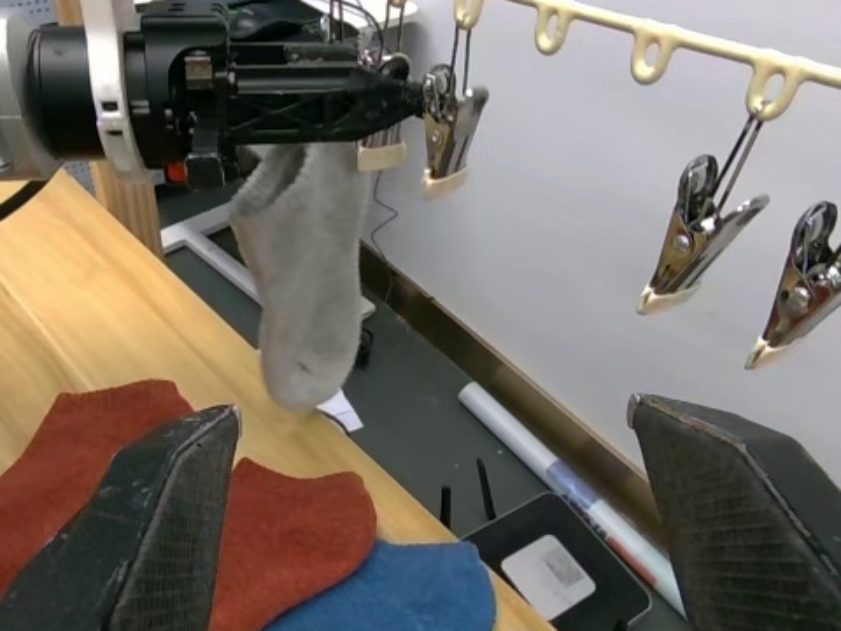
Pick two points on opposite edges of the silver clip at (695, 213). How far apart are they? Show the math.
True size: about 2.1 cm
Edges: (676, 197), (730, 242)
Apparent size = sqrt((730 - 676)^2 + (242 - 197)^2) = 70 px
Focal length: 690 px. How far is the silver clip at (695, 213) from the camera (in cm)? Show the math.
Depth = focal length * true size / apparent size = 690 * 2.1 / 70 = 20.7 cm
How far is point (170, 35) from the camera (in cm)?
23.3
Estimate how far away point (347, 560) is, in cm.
33.1
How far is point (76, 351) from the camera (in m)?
0.432
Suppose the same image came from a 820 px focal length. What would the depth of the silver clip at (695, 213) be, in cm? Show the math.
Depth = focal length * true size / apparent size = 820 * 2.1 / 70 = 24.6 cm
